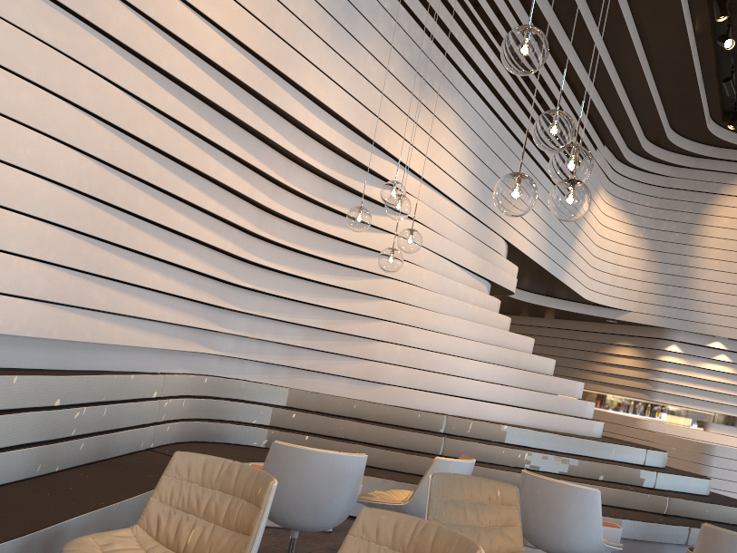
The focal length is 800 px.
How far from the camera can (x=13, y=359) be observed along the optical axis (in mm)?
3813

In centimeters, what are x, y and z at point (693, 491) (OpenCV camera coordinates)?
(316, 209, 764)

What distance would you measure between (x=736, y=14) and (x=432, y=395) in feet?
20.9

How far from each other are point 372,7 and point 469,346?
10.2 ft

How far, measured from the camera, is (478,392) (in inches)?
290

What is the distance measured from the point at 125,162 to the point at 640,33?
26.3 ft

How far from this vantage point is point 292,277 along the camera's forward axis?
20.8ft

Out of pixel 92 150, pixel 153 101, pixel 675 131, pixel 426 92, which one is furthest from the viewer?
pixel 675 131

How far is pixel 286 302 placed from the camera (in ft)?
21.1

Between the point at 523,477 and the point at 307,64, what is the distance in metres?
2.97

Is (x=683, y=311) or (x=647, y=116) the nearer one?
(x=647, y=116)

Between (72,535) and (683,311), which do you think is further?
(683,311)

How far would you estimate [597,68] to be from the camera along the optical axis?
10.6m

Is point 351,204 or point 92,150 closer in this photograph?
point 92,150

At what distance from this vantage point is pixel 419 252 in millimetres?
7171

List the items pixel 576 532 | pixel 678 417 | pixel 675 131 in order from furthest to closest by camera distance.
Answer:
1. pixel 678 417
2. pixel 675 131
3. pixel 576 532

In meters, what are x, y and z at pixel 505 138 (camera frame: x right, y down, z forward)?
(1.45, -1.44, 8.77)

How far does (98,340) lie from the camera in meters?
4.32

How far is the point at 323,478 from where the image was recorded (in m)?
4.13

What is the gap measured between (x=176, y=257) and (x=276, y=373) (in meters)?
2.03

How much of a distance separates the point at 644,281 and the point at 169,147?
440 inches

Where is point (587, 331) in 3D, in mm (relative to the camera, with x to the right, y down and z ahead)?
(4196, 1059, 15395)

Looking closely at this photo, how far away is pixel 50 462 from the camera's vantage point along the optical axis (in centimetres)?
400
